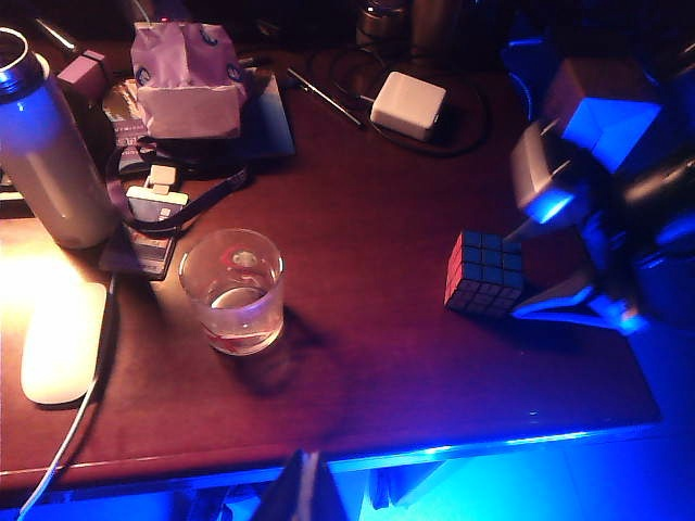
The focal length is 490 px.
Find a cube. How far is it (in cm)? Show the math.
Pixel: (485, 275)
Edge pixels: (480, 316), (491, 234)
Span in the image = √((491 − 480)² + (316 − 234)²) = 83 px
True span ≈ 8.2 cm
Depth = focal length × true span ÷ span in the image = 490 × 8.2 ÷ 83 = 48.4 cm
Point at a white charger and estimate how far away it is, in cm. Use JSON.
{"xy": [409, 105], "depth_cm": 61.5}
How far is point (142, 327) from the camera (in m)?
0.45
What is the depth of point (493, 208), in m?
0.57
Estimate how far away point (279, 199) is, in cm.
55.2
